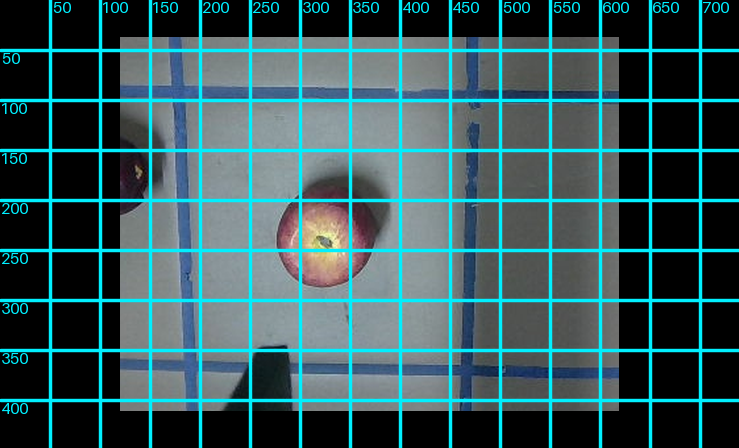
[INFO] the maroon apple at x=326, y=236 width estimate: 7.2cm
